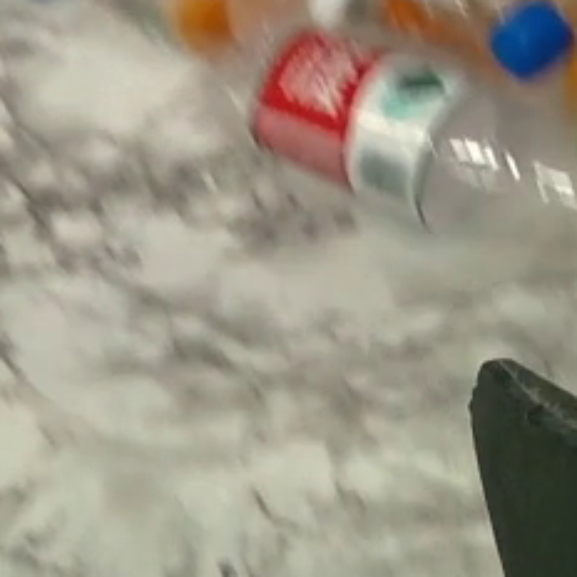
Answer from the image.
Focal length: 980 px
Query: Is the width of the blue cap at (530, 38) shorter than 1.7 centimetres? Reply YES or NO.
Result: NO
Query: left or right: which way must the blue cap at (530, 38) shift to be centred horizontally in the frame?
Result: left
